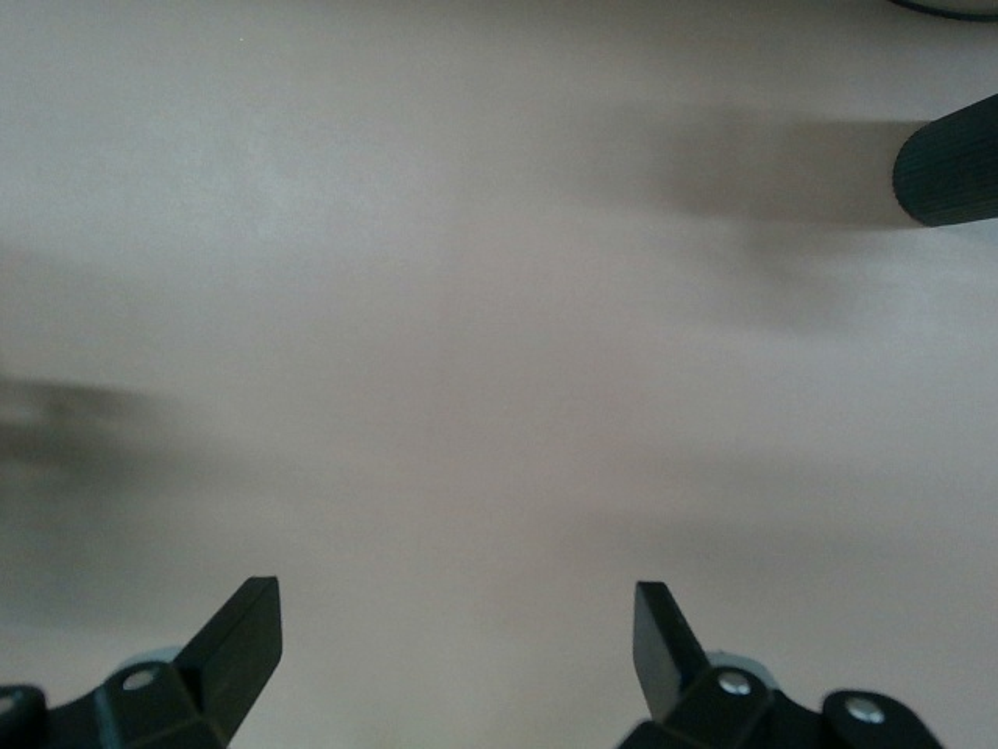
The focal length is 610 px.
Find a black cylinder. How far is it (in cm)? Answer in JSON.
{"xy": [947, 163], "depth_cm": 46.8}
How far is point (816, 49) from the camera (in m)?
0.536
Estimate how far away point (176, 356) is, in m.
0.591
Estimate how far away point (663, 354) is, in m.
0.578
